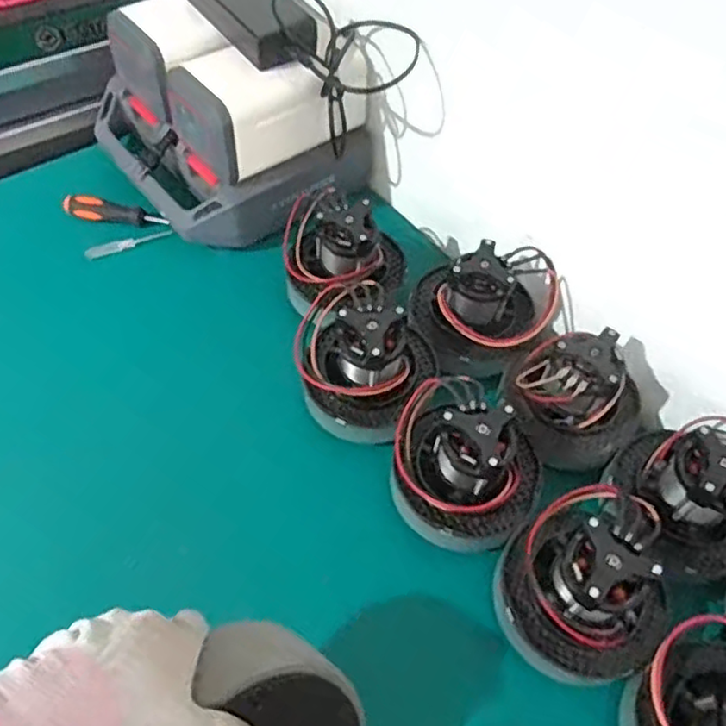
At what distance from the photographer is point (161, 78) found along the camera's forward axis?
0.697m

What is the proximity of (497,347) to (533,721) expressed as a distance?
1.073 feet

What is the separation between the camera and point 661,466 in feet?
1.854

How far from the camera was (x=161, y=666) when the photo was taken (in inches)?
13.20

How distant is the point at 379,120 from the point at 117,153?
0.355 metres

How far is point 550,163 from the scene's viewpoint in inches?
26.85

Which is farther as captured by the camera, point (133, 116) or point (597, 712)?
point (133, 116)

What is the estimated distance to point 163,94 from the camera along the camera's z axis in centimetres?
71.4

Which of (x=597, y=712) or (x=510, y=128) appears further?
(x=510, y=128)

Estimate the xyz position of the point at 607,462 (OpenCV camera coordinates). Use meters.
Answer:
(0.219, 0.089, 0.582)

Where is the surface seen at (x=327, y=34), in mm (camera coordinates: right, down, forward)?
(-38, -347, 687)

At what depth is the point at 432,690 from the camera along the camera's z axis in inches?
23.16

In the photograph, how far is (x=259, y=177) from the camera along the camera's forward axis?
705 mm

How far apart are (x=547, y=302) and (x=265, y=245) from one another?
1.074 ft

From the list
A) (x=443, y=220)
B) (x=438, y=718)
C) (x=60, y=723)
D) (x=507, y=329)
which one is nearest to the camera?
(x=60, y=723)

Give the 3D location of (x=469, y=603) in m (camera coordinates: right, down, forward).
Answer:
(0.100, 0.227, 0.612)

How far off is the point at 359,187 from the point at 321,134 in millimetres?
91

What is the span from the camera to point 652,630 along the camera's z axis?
0.489 metres

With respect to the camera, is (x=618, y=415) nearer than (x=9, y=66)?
Yes

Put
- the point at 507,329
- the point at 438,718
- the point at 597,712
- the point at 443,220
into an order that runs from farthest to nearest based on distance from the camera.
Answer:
the point at 443,220
the point at 507,329
the point at 438,718
the point at 597,712

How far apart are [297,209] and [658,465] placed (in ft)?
1.416

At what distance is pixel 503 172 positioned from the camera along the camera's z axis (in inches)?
27.62

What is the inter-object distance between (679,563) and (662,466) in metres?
0.081
